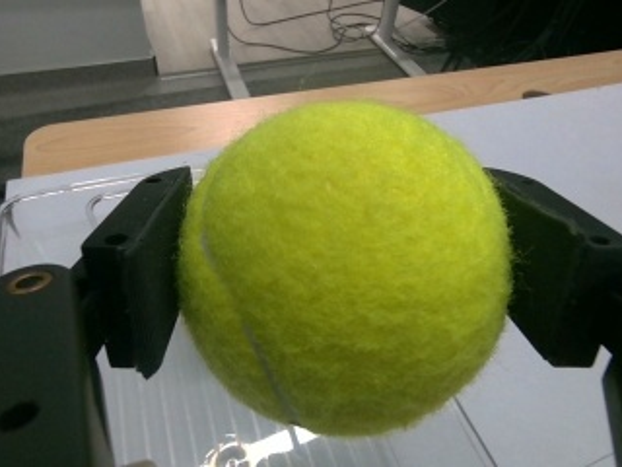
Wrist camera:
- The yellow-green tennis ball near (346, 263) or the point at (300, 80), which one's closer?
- The yellow-green tennis ball near (346, 263).
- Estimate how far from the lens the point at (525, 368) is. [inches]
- 9.7in.
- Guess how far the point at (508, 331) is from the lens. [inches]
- 10.3in.
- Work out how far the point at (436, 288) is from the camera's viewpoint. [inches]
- 2.9in.
